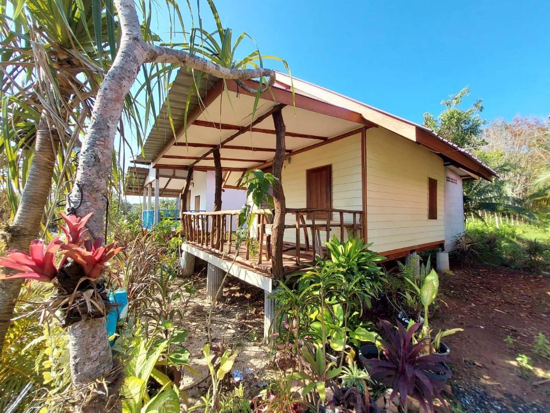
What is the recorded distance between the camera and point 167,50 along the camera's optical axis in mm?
1250

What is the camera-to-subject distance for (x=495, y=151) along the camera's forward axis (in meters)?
19.4

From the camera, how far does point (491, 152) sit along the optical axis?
1914cm

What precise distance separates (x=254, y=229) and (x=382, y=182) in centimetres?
355

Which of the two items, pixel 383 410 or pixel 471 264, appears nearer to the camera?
pixel 383 410

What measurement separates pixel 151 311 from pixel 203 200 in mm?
9167

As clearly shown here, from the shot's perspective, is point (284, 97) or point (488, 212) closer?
point (284, 97)

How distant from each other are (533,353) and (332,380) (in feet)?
11.9

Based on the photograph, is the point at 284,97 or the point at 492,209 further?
the point at 492,209

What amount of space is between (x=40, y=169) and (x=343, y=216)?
4910 mm

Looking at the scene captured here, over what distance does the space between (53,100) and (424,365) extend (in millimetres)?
3469

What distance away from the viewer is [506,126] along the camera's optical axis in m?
20.0

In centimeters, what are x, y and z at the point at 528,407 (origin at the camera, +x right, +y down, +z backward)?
(277, 220, -242)

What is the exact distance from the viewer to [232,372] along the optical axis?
8.79ft

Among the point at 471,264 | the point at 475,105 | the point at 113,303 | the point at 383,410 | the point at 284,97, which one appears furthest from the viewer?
the point at 475,105

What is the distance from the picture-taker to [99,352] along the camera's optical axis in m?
0.74

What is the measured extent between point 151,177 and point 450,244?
13.1 metres

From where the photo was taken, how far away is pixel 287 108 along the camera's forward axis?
367 centimetres

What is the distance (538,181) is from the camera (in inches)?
381

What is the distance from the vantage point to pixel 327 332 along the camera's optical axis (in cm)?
262

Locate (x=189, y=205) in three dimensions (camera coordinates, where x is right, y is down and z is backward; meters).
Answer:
(-4.90, -0.07, -12.73)

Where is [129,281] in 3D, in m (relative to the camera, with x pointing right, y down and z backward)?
(-1.74, 0.90, -2.65)

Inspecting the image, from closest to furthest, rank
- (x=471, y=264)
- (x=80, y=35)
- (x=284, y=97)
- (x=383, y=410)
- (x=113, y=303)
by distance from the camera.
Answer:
(x=113, y=303)
(x=80, y=35)
(x=383, y=410)
(x=284, y=97)
(x=471, y=264)
